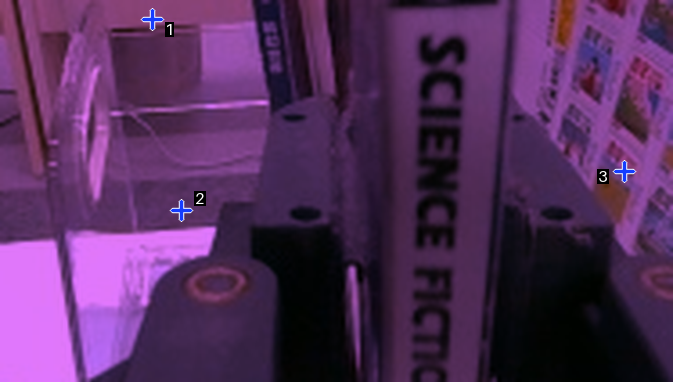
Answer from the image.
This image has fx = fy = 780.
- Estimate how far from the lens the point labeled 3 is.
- 0.31 meters
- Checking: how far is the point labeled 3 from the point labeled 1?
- 1.38 meters
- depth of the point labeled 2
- 1.59 meters
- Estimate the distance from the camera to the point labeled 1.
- 1.55 meters
